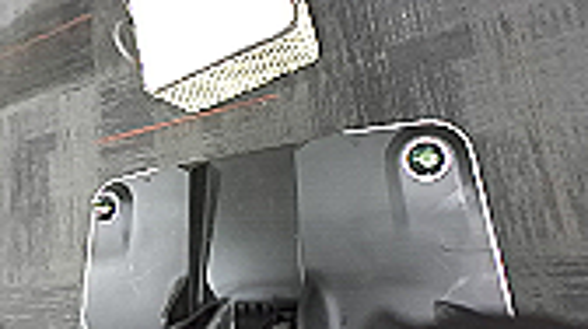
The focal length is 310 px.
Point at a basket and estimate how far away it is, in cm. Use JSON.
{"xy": [218, 43], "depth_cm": 62.9}
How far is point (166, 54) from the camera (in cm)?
67.9
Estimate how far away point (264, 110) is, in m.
0.78
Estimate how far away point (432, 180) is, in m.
0.38
